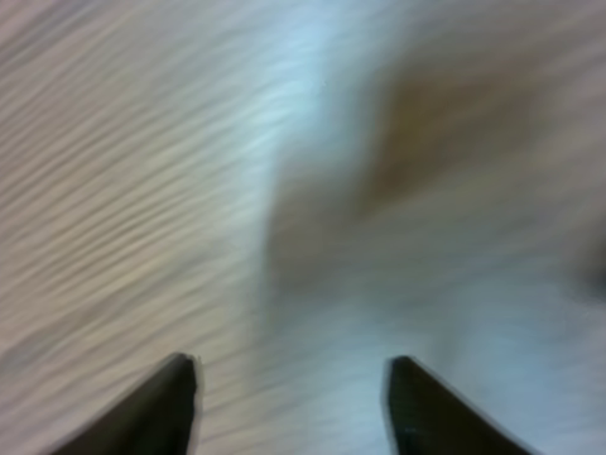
Depth reading at the spot at x=72, y=186, in inches? Return JSON. -> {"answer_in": 5.6}
Out of the spot at x=474, y=81 and the spot at x=58, y=116, which is closer in? Return JSON. -> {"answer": "spot at x=474, y=81"}
Relative to the camera, is the spot at x=378, y=143 farther off than the spot at x=186, y=389? Return JSON. -> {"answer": true}
The spot at x=172, y=309 vs the spot at x=505, y=25, which is nearer the lens? Return JSON. -> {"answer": "spot at x=505, y=25"}
What distance is there between the spot at x=58, y=116 and the spot at x=186, y=389, in inches? Return JSON. -> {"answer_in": 4.1}
